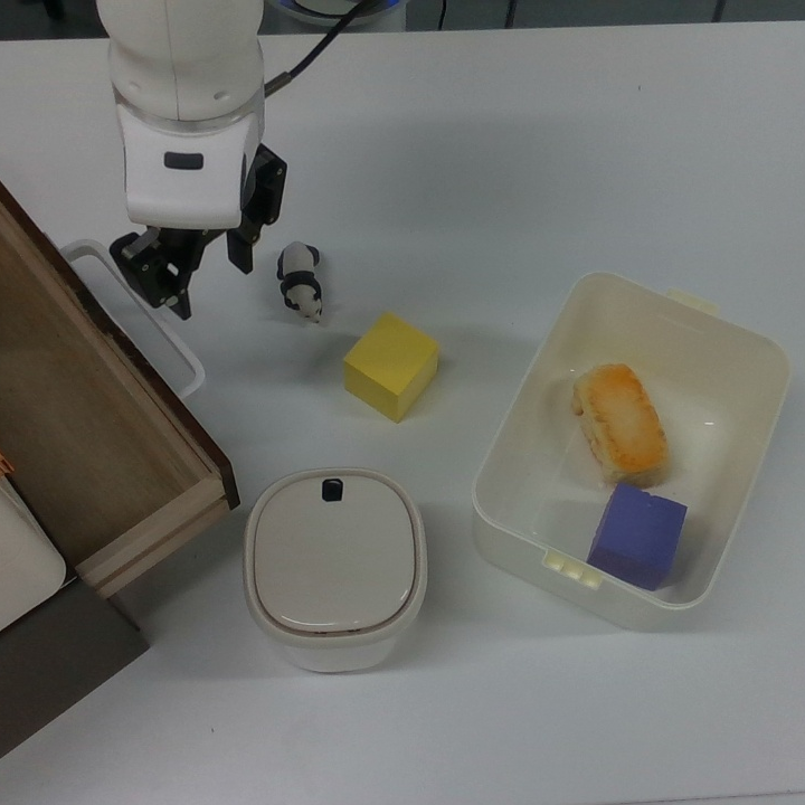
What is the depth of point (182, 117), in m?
0.555
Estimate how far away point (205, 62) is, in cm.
52.0
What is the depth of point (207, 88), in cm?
54.1
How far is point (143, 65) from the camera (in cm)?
52.5
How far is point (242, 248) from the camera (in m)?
0.761
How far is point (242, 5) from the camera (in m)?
0.505
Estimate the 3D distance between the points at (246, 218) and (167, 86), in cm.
17.9
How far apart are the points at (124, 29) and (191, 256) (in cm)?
20.3
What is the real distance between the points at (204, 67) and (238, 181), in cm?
6.6
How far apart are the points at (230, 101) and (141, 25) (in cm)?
7.0
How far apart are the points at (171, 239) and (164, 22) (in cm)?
19.4
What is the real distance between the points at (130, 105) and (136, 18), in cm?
7.0
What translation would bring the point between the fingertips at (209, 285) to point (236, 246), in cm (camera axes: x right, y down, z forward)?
2.2, -2.9, -0.7
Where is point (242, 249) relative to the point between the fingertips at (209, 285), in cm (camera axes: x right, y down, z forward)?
2.7, -2.6, -0.9
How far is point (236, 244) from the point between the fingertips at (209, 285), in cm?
3.9
